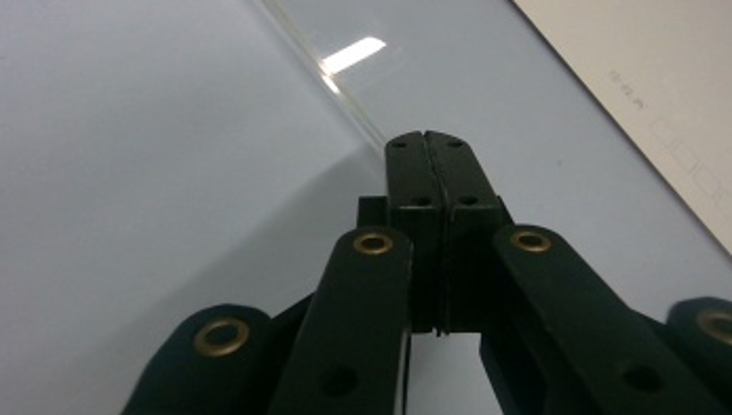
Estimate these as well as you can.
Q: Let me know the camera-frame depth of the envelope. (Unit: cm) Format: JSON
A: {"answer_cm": 16}
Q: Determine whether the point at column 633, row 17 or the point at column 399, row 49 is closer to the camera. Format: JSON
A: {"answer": "point at column 399, row 49"}
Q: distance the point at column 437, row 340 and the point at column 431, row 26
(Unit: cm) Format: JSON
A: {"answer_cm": 9}
